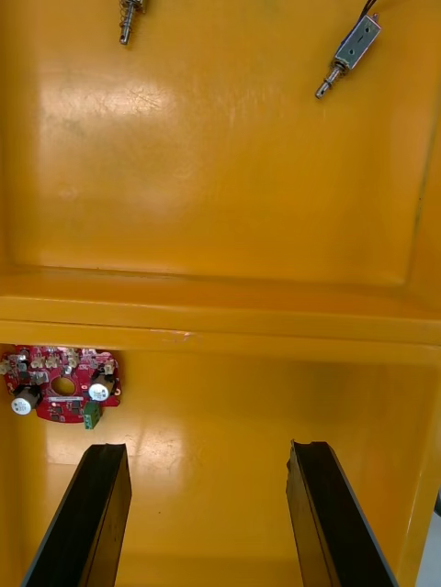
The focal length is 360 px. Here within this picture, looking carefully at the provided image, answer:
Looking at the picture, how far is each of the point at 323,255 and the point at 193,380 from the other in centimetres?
14.0

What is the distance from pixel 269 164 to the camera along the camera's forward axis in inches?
9.95

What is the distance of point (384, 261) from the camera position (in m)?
0.27

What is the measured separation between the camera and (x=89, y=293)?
0.22m

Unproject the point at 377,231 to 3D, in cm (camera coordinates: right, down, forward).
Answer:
(12.1, -3.9, 26.3)

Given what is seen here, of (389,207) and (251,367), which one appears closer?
(389,207)

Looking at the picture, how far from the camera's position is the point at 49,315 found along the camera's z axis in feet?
0.70

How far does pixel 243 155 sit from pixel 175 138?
0.05 meters

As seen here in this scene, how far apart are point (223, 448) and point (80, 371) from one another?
0.442 ft

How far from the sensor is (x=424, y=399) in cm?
23.4

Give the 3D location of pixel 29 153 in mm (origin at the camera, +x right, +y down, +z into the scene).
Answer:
(-128, -92, 251)

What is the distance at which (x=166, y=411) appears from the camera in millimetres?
296

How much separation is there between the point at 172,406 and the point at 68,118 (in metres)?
0.23

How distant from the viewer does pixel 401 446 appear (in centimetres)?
25.8

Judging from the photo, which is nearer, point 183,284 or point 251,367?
point 183,284

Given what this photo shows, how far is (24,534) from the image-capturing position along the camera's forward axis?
325 millimetres

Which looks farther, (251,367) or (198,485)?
(198,485)

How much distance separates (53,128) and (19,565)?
1.247 feet

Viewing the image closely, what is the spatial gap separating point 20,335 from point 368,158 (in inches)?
10.13

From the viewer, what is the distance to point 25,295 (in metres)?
0.21

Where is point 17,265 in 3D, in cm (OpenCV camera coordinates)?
(-14.6, -1.4, 26.9)
